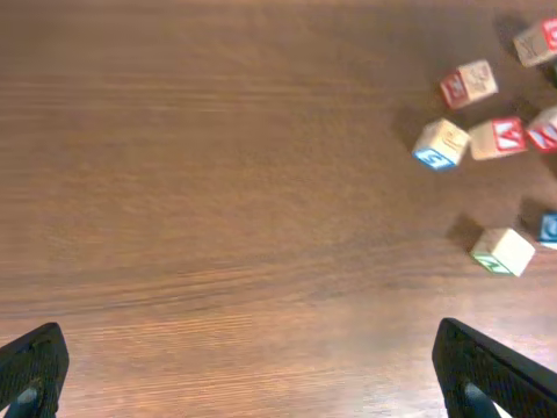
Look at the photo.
Can you tell me whether the spot at [556, 274] or the spot at [237, 174] is closer to the camera?
Answer:
spot at [237, 174]
Can you tell me whether the spot at [154, 173] or the spot at [391, 122] is closer to the camera?
Answer:
spot at [154, 173]
Can you tell me whether the spot at [88, 52] or the spot at [482, 278] is closer to the camera?
Answer:
spot at [88, 52]
